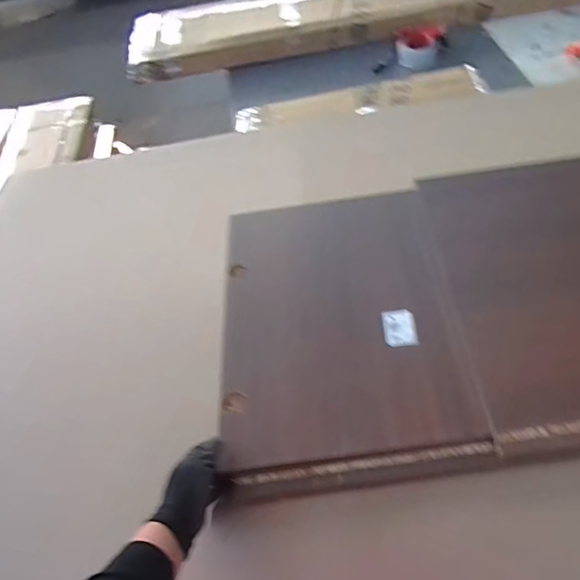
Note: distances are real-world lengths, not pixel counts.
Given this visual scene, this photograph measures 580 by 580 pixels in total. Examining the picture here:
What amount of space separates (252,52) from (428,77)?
2.246 feet

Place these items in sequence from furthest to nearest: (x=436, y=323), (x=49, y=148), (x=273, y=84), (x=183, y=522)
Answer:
(x=49, y=148) > (x=273, y=84) > (x=436, y=323) > (x=183, y=522)

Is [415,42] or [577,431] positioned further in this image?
[415,42]

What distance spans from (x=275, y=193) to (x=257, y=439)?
2.380 feet

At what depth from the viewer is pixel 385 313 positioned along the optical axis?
0.69m

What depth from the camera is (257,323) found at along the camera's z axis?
0.70 metres

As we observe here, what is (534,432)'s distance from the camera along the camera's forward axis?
20.97 inches

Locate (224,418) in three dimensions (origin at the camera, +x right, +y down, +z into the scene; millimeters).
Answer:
(-84, 174, 611)

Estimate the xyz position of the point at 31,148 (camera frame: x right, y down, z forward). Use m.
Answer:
(-1.139, -0.611, 2.336)

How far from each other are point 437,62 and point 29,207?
1197 mm

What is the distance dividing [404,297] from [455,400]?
0.19 m

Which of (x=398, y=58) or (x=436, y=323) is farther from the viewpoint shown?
(x=398, y=58)

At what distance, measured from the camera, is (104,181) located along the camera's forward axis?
4.278 ft

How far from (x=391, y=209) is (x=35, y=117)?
230.6 cm

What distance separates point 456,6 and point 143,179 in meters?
1.16

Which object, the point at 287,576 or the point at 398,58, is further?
the point at 398,58

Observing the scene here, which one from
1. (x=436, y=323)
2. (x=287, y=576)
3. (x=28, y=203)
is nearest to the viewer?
(x=287, y=576)

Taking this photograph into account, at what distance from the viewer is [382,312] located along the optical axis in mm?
693

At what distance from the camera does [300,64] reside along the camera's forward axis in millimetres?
1738

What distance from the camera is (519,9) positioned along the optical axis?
1.61 m

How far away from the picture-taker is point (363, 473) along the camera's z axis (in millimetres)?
568

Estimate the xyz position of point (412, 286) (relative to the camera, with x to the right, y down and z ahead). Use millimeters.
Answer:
(196, -3, 716)

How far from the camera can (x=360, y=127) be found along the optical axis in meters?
1.24
